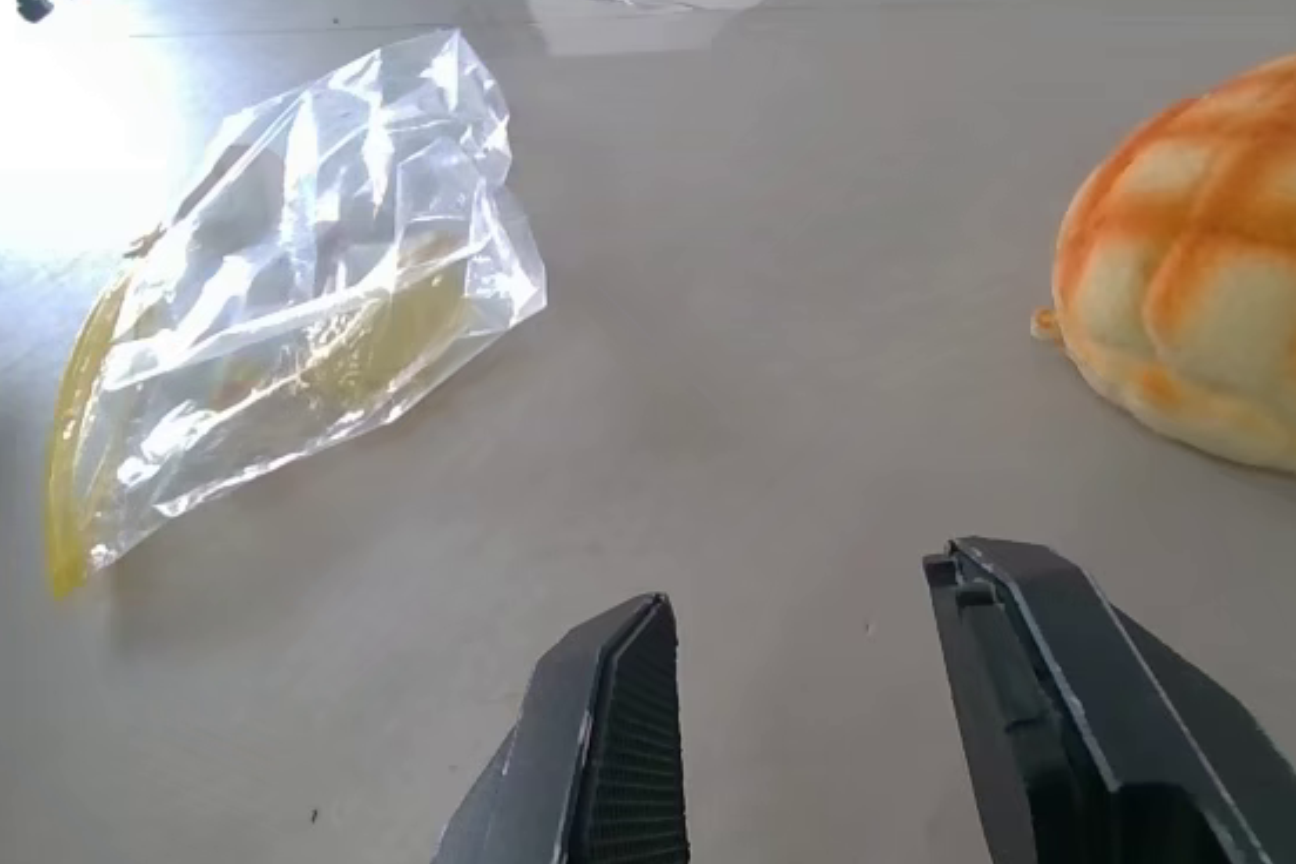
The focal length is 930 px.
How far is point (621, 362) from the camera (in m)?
0.206
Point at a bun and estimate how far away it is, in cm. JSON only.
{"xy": [1280, 252], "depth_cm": 13.5}
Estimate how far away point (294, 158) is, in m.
0.288
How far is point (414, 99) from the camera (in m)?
0.291
